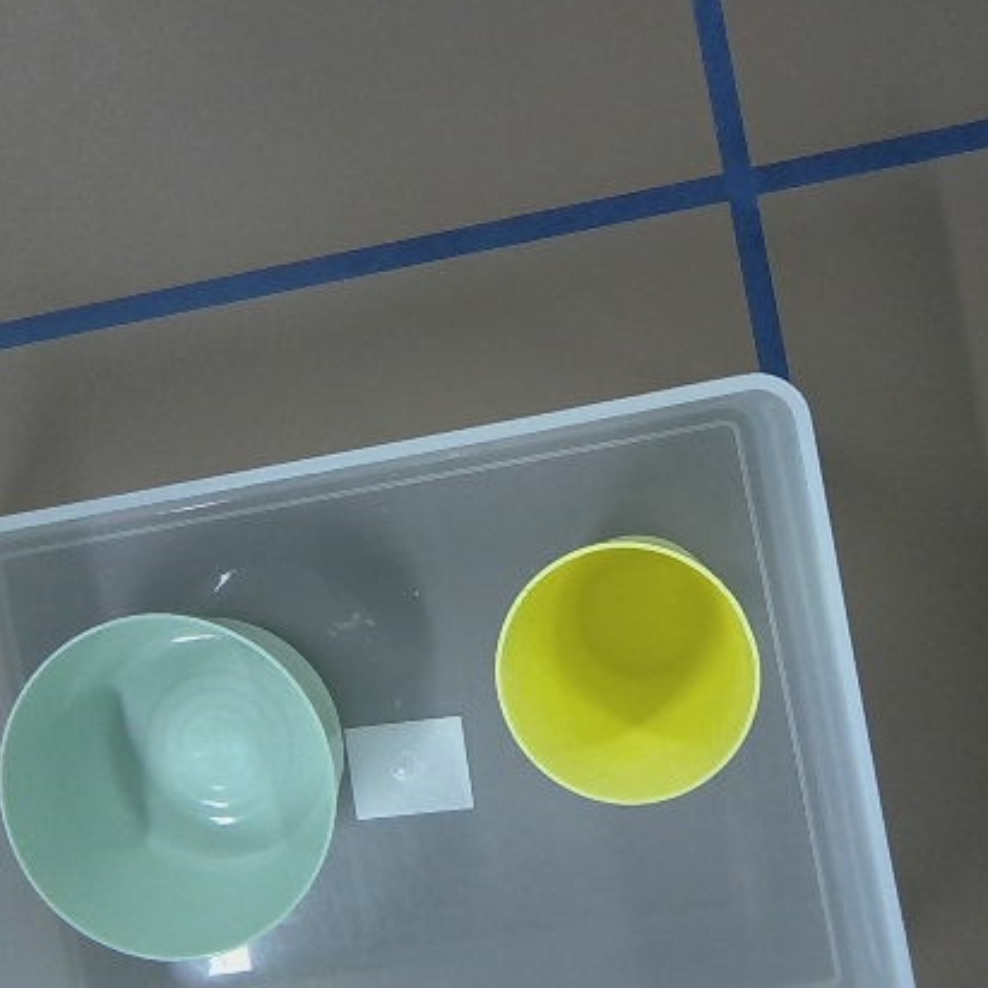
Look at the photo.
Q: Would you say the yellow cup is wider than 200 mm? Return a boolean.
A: false
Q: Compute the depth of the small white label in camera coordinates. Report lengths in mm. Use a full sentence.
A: The distance from the camera to the small white label is 416 mm.
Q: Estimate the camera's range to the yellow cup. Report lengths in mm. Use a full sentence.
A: The photo places the yellow cup at a depth of 401 mm.
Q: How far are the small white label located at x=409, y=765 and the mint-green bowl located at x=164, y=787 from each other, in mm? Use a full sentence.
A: The small white label and the mint-green bowl are 96 mm apart.
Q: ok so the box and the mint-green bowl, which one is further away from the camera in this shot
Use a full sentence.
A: Between the box and the mint-green bowl, the more distant from the lens is the mint-green bowl.
